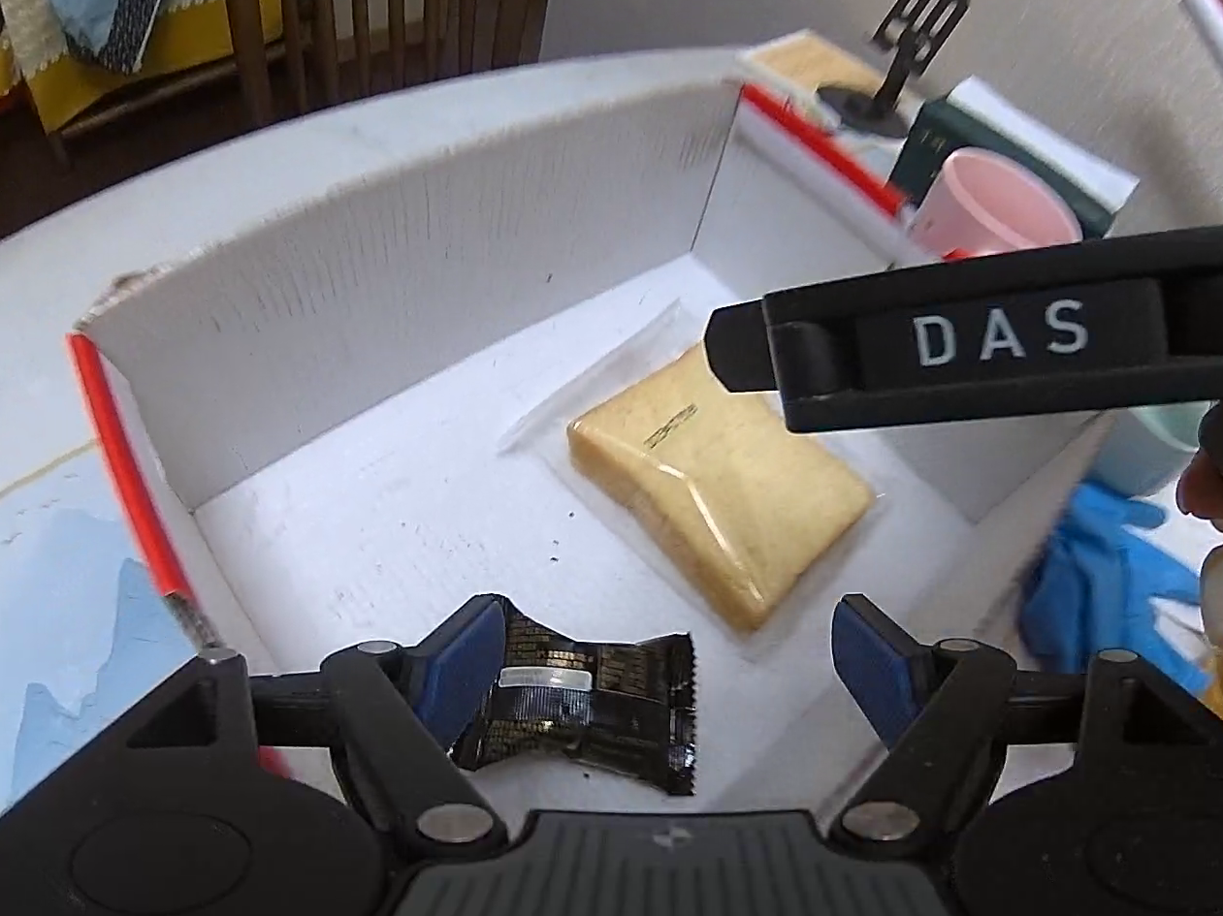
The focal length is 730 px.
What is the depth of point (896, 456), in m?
0.331
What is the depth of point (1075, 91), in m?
0.485
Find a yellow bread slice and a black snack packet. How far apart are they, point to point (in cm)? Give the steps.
Yellow bread slice: at (744, 500), depth ≈ 26.4 cm
Black snack packet: at (615, 706), depth ≈ 20.9 cm
Offset across the image ≈ 7.3 cm
Depth offset = 26.4 − 20.9 = 5.5 cm
Distance = √(offset across the image² + depth offset²) = √(7.3² + 5.5²) = 9.1 cm
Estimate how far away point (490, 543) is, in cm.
26.4
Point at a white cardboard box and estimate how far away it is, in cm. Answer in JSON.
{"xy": [313, 391], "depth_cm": 24.9}
